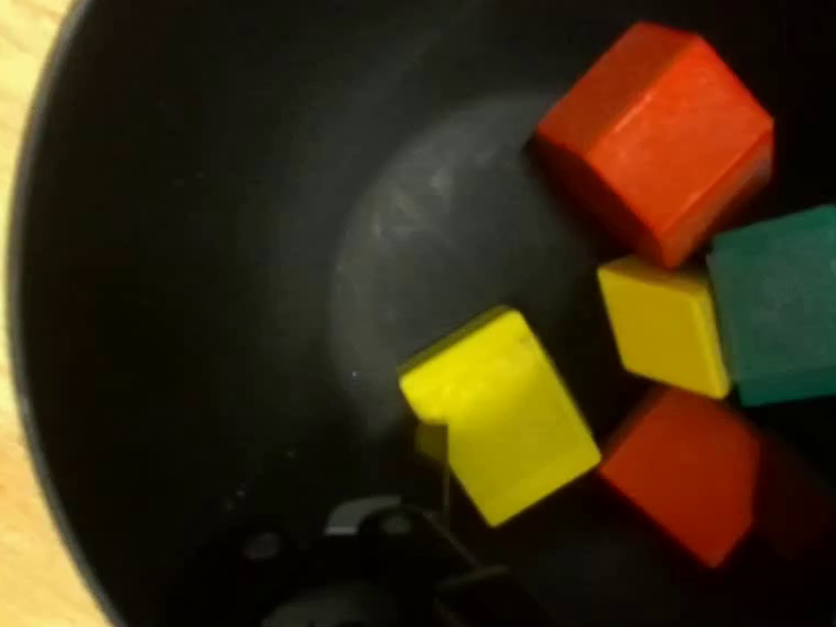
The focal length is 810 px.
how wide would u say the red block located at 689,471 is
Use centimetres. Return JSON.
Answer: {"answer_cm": 2.9}
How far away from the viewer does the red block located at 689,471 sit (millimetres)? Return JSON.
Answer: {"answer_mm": 171}
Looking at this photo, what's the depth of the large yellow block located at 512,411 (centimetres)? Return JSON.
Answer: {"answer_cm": 16.4}
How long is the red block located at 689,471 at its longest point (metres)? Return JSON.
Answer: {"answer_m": 0.042}
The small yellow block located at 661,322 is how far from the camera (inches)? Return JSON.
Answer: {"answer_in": 6.4}
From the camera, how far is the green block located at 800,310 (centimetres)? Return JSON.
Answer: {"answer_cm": 15.2}
